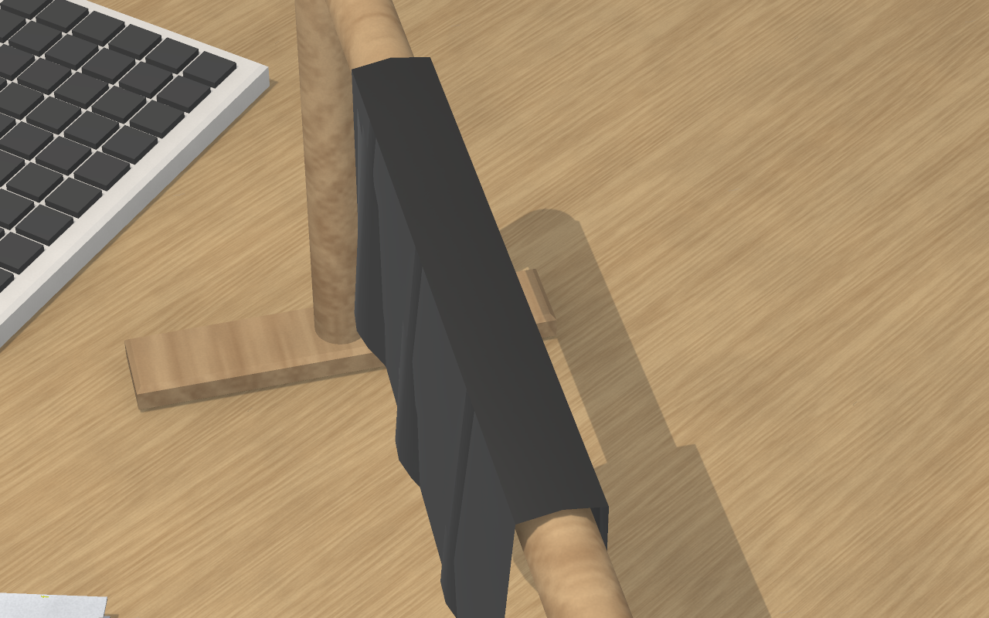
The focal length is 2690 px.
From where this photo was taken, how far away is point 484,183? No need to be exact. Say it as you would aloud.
one hundred nine centimetres
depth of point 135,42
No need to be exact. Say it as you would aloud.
one hundred thirteen centimetres
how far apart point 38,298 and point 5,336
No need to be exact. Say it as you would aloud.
two centimetres
